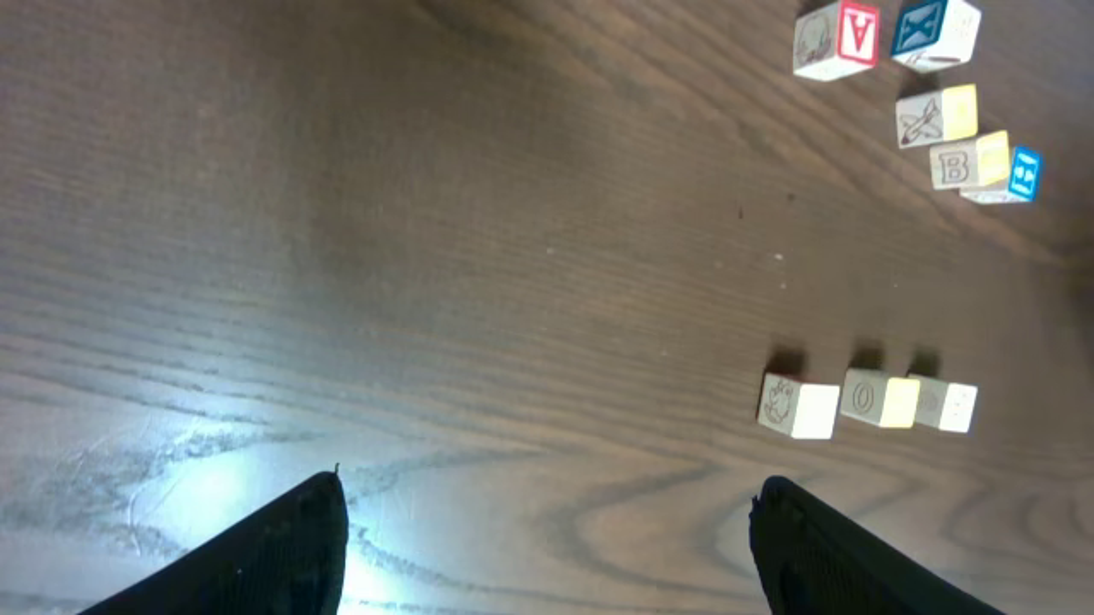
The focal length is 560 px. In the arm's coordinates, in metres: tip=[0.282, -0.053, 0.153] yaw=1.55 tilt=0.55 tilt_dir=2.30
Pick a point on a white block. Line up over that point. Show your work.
White block: pixel (947, 398)
Going straight down, the gripper lands at: (395, 352)
Gap right in the picture: about 0.339 m
Gap up in the picture: about -0.044 m
Picture right, in the arm's axes = (cos(yaw), sin(yaw)) = (cos(1.55), sin(1.55)) = (0.021, 1.000)
Picture up, in the arm's axes = (-sin(yaw), cos(yaw)) = (-1.000, 0.021)
Move = gap right * picture right + gap up * picture up = 0.339 * (0.021, 1.000) + (-0.044) * (-1.000, 0.021) = (0.051, 0.338) m
New position = tip + move = (0.282, -0.053) + (0.051, 0.338) = (0.333, 0.285) m
Length of the move = sqrt(0.051^2 + 0.338^2) = 0.342 m
Lined up already (within 0.02 m)? 0.342 >= 0.02, so no
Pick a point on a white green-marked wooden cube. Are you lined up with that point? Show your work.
White green-marked wooden cube: pixel (799, 404)
Going straight down, the gripper lands at: (395, 352)
Gap right in the picture: about 0.209 m
Gap up in the picture: about -0.036 m
Picture right, in the arm's axes = (cos(yaw), sin(yaw)) = (cos(1.55), sin(1.55)) = (0.021, 1.000)
Picture up, in the arm's axes = (-sin(yaw), cos(yaw)) = (-1.000, 0.021)
Move = gap right * picture right + gap up * picture up = 0.209 * (0.021, 1.000) + (-0.036) * (-1.000, 0.021) = (0.040, 0.208) m
New position = tip + move = (0.282, -0.053) + (0.040, 0.208) = (0.322, 0.155) m
Length of the move = sqrt(0.040^2 + 0.208^2) = 0.212 m
Lined up (within 0.02 m)? 0.212 >= 0.02, so no
